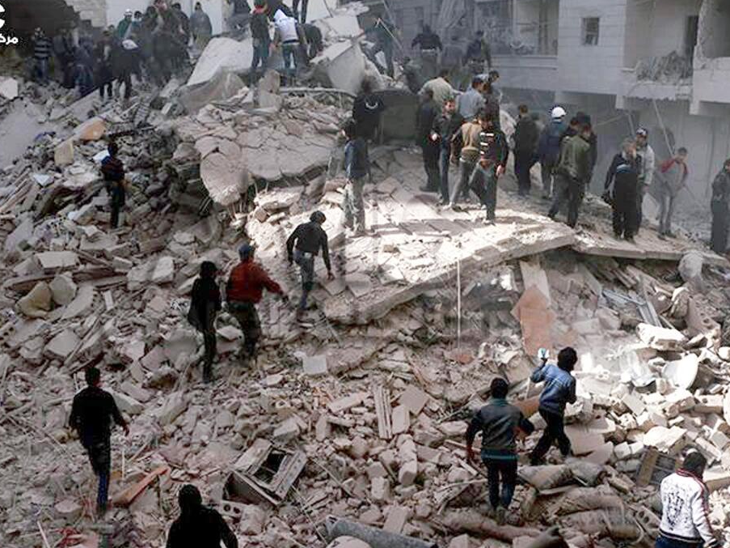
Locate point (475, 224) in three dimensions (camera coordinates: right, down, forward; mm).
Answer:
(1488, -664, 11211)

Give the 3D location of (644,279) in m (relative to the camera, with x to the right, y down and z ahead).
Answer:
(3.81, 0.08, 11.42)

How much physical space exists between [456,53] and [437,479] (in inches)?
479

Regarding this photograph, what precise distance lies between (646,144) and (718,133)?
33.6ft

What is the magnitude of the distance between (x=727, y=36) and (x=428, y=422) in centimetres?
1644

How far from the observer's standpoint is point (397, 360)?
9.27 metres

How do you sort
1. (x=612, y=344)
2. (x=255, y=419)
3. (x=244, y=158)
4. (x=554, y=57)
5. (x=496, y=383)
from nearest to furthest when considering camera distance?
(x=496, y=383) < (x=255, y=419) < (x=612, y=344) < (x=244, y=158) < (x=554, y=57)

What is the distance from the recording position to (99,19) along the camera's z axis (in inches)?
841

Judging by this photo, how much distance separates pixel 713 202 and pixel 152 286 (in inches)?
359

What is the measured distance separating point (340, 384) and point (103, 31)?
46.0 ft

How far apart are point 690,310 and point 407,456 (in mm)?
4965

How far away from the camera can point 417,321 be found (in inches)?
382

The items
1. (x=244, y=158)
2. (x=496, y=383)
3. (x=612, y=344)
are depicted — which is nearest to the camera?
(x=496, y=383)

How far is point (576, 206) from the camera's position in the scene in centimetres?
1153

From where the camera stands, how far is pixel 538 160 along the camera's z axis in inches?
525

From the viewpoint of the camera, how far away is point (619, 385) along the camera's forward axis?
30.8 ft

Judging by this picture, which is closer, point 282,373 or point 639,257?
point 282,373

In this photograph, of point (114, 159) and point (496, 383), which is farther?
point (114, 159)

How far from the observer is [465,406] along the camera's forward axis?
883cm

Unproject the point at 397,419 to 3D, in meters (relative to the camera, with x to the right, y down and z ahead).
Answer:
(0.33, 1.49, 8.54)

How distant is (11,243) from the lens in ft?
44.9

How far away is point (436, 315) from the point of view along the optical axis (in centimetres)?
982

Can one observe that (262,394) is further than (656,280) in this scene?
No
